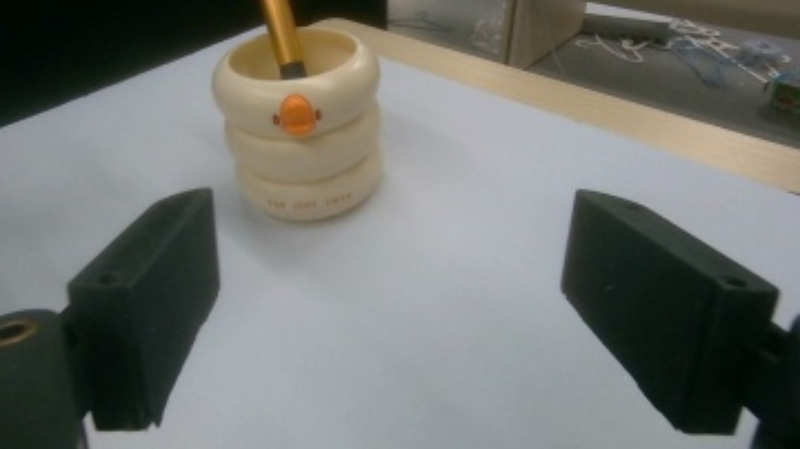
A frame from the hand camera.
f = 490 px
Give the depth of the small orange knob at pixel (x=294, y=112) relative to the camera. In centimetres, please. roughly 25.8 cm
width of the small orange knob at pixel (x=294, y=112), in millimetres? roughly 21 mm
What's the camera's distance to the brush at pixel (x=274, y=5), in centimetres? roughly 30.7 cm
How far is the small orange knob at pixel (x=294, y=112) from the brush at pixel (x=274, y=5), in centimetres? roughly 9.1 cm
